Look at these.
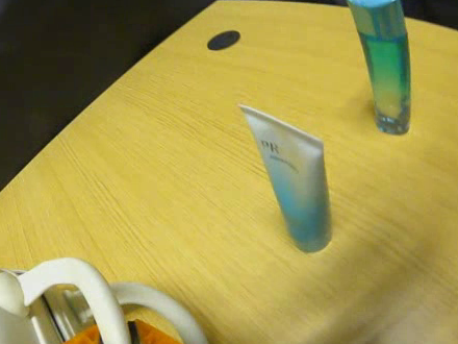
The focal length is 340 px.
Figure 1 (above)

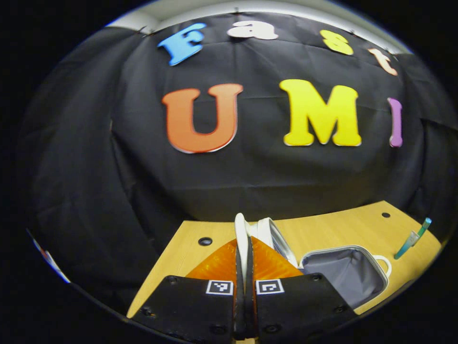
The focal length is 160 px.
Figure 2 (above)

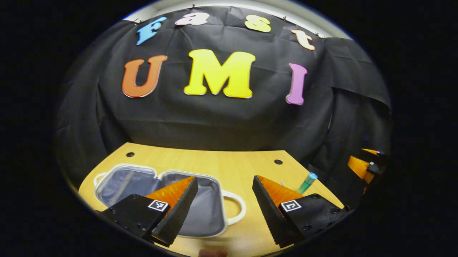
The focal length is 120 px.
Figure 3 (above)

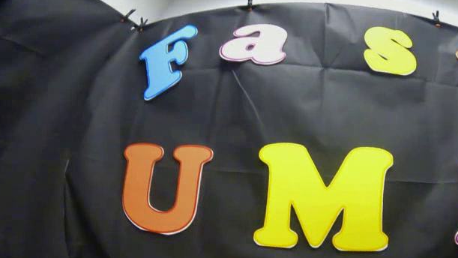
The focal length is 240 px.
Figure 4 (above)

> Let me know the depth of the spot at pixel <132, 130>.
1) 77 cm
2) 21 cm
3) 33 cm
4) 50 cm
1
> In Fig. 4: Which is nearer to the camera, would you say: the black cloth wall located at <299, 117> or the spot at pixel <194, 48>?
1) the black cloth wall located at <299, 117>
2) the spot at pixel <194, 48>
1
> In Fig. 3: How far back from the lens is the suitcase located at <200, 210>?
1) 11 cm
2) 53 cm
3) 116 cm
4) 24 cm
4
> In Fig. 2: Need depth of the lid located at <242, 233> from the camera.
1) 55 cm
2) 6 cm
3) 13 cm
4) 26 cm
3
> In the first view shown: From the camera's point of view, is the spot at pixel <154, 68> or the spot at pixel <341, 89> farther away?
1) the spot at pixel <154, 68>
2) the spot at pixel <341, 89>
1
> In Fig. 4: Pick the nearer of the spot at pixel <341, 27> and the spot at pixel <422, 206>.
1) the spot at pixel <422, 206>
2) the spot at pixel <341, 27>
1
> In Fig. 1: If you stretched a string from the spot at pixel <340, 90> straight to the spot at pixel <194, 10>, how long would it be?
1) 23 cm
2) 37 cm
2
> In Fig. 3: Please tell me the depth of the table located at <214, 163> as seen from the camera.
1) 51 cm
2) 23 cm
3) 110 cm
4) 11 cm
1
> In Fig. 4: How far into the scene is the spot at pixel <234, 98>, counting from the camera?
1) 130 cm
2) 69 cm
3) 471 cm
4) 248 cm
2
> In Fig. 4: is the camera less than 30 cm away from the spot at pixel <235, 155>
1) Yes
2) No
2
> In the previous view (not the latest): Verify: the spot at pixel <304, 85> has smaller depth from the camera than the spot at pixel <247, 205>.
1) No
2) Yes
1
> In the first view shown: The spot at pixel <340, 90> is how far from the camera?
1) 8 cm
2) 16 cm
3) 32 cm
3
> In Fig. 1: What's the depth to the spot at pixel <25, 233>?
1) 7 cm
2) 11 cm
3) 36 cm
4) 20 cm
3
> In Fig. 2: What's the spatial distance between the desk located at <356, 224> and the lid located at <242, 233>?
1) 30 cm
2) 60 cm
2
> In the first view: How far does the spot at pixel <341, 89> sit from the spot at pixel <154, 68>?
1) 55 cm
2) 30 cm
2
